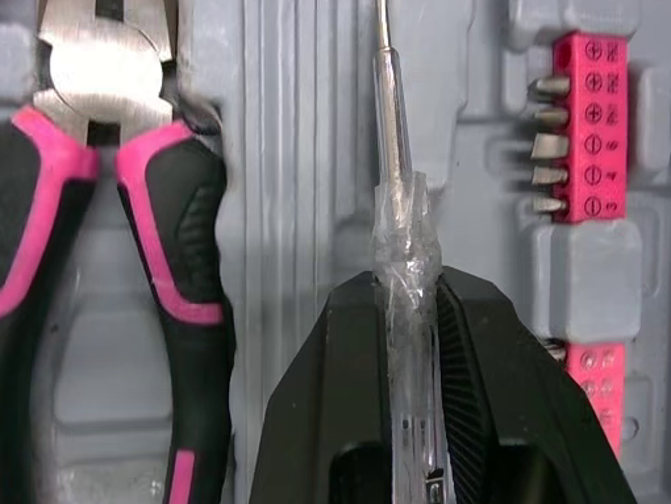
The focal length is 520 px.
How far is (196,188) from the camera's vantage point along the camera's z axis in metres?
0.12

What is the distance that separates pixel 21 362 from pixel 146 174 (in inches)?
2.08

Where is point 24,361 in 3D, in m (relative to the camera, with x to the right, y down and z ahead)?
(-0.072, 0.025, 0.126)

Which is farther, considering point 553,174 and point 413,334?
point 553,174

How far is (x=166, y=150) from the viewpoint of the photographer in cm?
12.1

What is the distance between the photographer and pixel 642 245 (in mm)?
143

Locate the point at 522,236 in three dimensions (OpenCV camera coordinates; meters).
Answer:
(0.050, -0.004, 0.137)

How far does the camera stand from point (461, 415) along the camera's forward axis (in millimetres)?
71

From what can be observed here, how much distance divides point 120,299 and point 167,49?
6.1 cm

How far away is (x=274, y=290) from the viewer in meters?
0.13

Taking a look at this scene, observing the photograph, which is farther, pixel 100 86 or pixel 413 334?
pixel 100 86

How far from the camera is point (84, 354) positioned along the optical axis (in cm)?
13.2

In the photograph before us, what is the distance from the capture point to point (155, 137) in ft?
0.40

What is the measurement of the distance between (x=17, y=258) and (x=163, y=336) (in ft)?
0.12

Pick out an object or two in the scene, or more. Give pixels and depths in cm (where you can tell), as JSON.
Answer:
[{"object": "pliers", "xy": [103, 58], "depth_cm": 12.3}, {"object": "clear screwdriver", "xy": [388, 175]}]

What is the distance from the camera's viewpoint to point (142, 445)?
13.4 cm

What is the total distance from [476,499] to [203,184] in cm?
9.1
